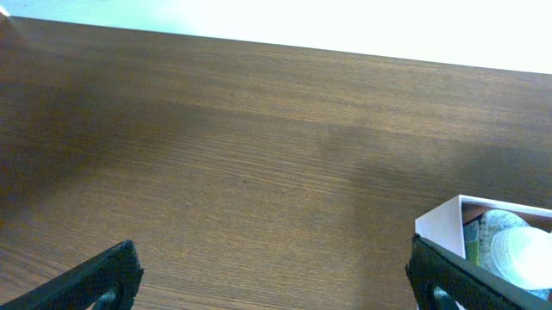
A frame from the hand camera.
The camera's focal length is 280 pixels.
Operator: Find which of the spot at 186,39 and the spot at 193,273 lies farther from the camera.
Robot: The spot at 186,39.
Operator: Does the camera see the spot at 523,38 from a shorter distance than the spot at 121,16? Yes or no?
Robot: Yes.
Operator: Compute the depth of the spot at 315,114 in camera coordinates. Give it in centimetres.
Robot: ~41.2 cm.
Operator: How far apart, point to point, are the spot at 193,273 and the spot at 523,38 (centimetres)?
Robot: ~54.6 cm.
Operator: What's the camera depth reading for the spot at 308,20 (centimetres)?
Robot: ~43.4 cm.
